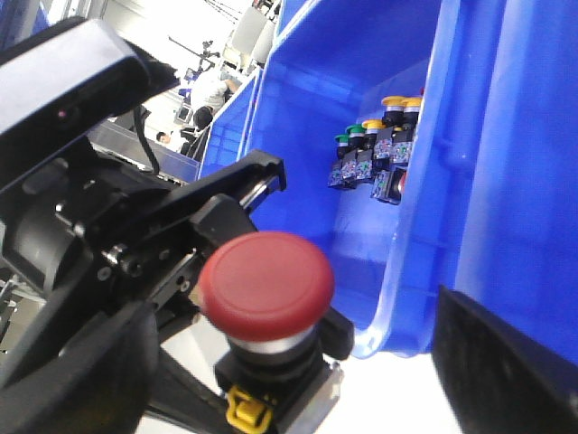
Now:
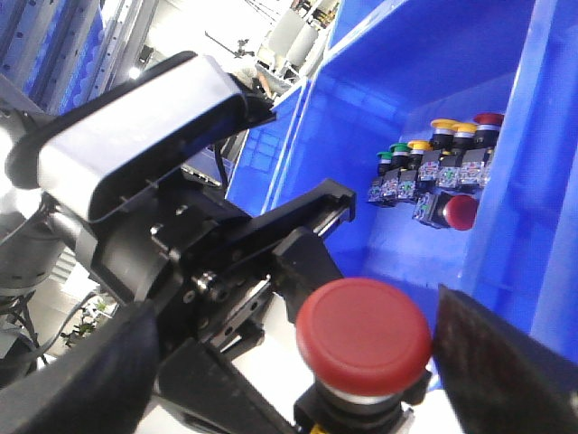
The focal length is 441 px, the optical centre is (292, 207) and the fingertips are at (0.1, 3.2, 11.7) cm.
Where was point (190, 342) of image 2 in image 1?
[100, 317]
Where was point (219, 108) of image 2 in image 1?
[111, 72]
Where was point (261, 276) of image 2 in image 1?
[187, 250]
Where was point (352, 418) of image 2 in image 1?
[264, 370]
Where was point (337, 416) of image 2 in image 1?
[252, 373]
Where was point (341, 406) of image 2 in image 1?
[253, 360]
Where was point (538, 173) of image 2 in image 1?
[465, 128]
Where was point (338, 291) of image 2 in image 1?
[241, 246]
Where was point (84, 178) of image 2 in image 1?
out of view
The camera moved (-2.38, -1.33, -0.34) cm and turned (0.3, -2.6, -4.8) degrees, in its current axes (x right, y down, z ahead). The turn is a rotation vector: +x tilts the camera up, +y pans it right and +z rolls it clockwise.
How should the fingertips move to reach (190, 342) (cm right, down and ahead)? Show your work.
Match in image 1: (100, 317)
Lens distortion: small
Without the rotation = (100, 317) rotated by (-0.3, 2.6, 4.8) degrees = (115, 302)
Parallax in x = 115 − 190 = -75 px
Pixels from centre = 115 − 292 = -177 px
Depth = (focal length × move right − pixels from centre × move ahead) / parallax = (441 × (-2.38) − (-177) × (-0.34)) / (-75) = (-1049.58 − 60.18) / (-75) = -1109.76 / (-75) = 14.8 cm
Right of the camera = (x − centre x) × depth / focal length = (190 − 292) × 14.8 / 441 = -3.4 cm
Down from the camera = (y − centre y) × depth / focal length = (342 − 207) × 14.8 / 441 = 4.5 cm
Offset = (right, down, depth) − fingertips = (-3.4, 4.5, 14.8) − (0.1, 3.2, 11.7) = (-3.5, 1.3, 3.1) cm
If I closed now, would that point be between the fingertips? no
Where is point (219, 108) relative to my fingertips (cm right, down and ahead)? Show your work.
Match in image 1: (111, 72)
Lens distortion: small
Without the rotation = (111, 72) rotated by (-0.3, 2.6, 4.8) degrees = (146, 63)
Parallax in x = 146 − 219 = -73 px
Pixels from centre = 146 − 292 = -146 px
Depth = (focal length × move right − pixels from centre × move ahead) / parallax = (441 × (-2.38) − (-146) × (-0.34)) / (-73) = (-1049.58 − 49.64) / (-73) = -1099.22 / (-73) = 15.1 cm
Right of the camera = (x − centre x) × depth / focal length = (219 − 292) × 15.1 / 441 = -2.5 cm
Down from the camera = (y − centre y) × depth / focal length = (108 − 207) × 15.1 / 441 = -3.4 cm
Offset = (right, down, depth) − fingertips = (-2.5, -3.4, 15.1) − (0.1, 3.2, 11.7) = (-2.6, -6.6, 3.4) cm
If I closed now, would that point be between the fingertips? no
